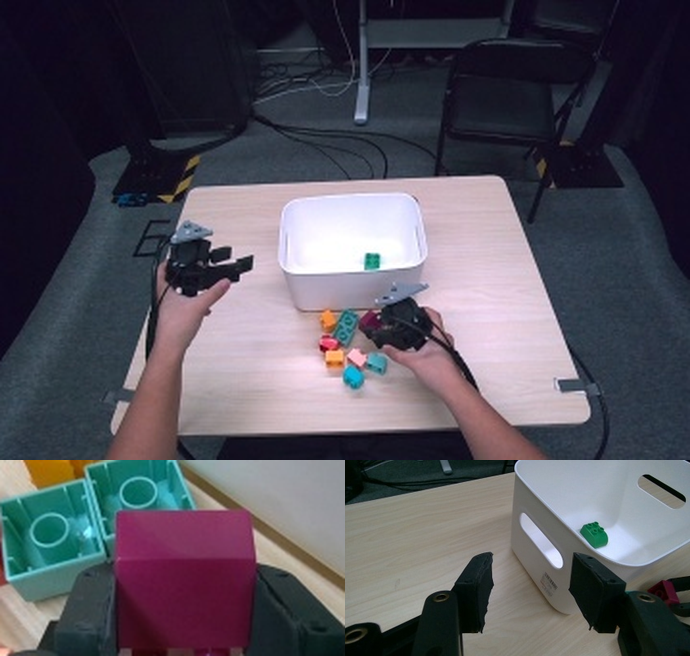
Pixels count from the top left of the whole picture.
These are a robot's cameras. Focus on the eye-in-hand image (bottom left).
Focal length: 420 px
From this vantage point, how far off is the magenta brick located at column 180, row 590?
8.2 cm

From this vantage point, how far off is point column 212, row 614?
8.5 cm

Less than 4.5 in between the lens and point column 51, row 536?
Nope

